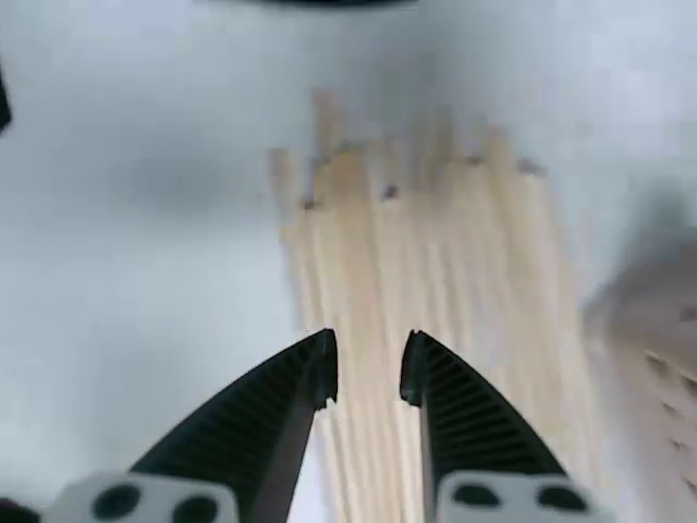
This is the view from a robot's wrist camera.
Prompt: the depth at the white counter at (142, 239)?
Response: Around 16.4 centimeters

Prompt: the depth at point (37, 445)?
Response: Around 17.3 centimeters

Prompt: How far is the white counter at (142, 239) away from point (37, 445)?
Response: Around 8.4 centimeters

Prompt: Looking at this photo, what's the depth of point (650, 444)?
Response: Around 18.4 centimeters

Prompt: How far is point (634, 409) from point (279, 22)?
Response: Around 18.6 centimeters

